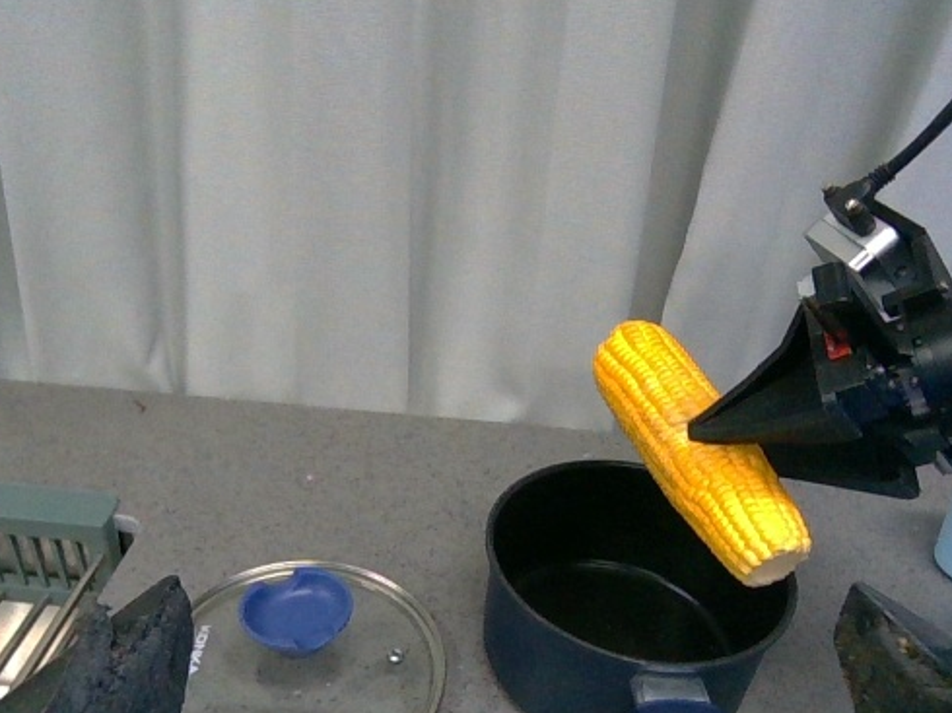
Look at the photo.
hand lateral shift for the corn near column 729, row 492: 4.3 in to the right
axial distance tip to the corn near column 729, row 492: 7.5 in
